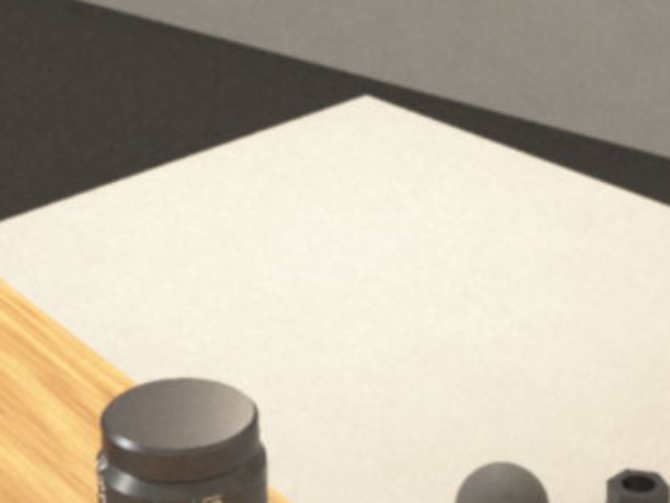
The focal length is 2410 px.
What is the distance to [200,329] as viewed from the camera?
51.10 inches

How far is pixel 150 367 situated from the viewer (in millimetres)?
1258

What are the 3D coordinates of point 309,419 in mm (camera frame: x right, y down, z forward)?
(-13, 84, 1206)

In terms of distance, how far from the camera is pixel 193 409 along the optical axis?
3.050 ft

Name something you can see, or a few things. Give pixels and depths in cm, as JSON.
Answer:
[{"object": "nut", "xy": [638, 496], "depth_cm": 110.8}]

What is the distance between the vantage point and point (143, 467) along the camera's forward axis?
2.971 feet

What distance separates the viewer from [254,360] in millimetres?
1264

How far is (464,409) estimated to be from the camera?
1.214 m

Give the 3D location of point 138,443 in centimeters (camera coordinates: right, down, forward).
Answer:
(-7.4, 7.2, 90.5)

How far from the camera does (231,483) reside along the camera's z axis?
0.914 m

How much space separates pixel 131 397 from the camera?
0.939 m
